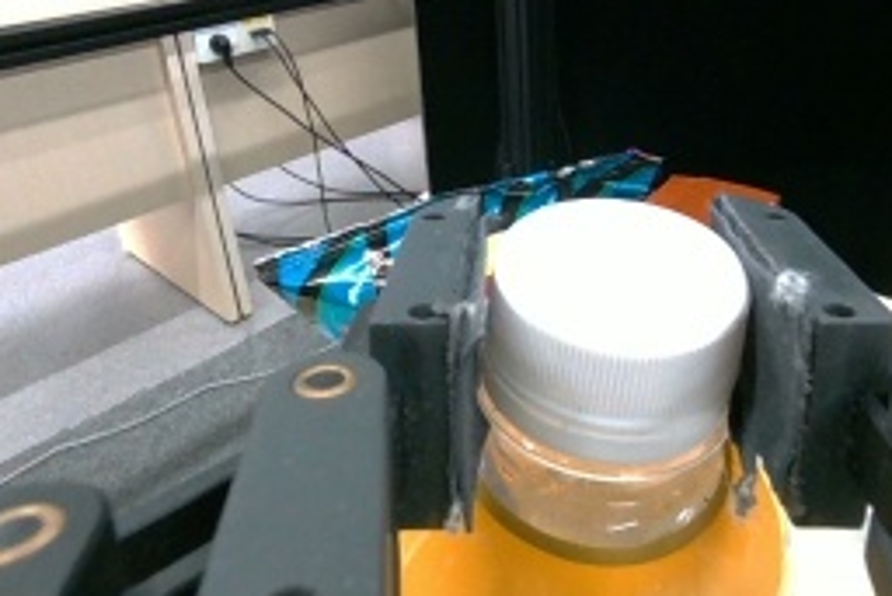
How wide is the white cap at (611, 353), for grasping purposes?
1.1 inches
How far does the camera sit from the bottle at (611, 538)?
3.3 inches
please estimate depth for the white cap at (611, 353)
3.0 inches
